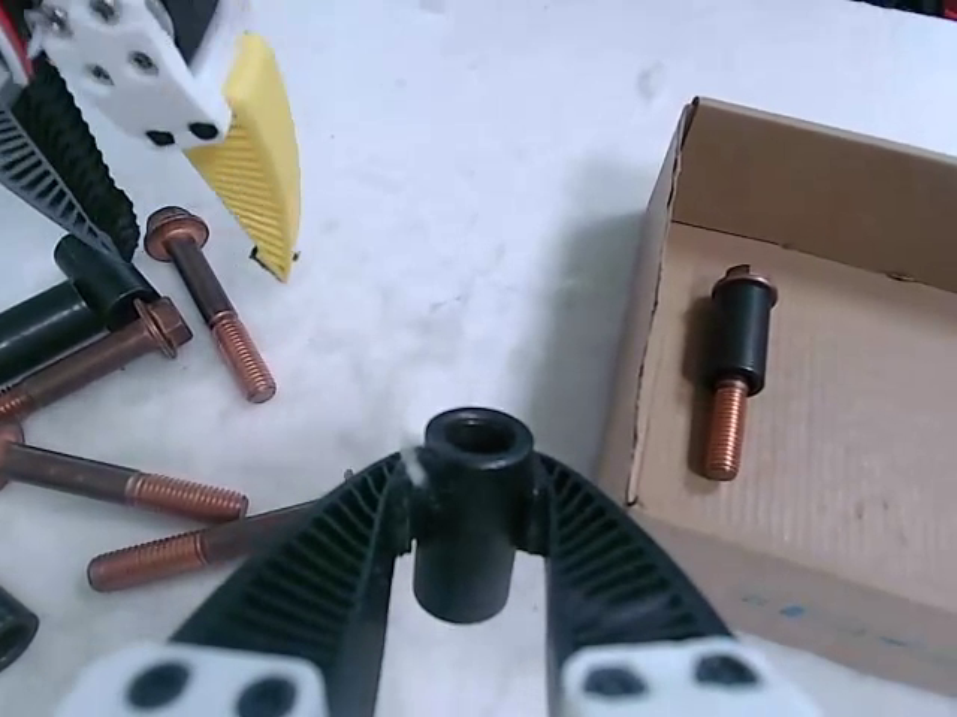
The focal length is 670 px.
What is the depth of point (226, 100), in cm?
14.5
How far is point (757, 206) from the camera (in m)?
0.236
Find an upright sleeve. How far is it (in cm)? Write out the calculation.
Position in the image: (465, 574)
Endpoints: (473, 624), (478, 408)
Apparent size = sqrt((478 - 473)^2 + (624 - 408)^2) = 216 px
Real size ≈ 4.1 cm
Depth = focal length * real size / apparent size = 670 * 4.1 / 216 = 12.7 cm
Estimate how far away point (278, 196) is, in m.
0.169
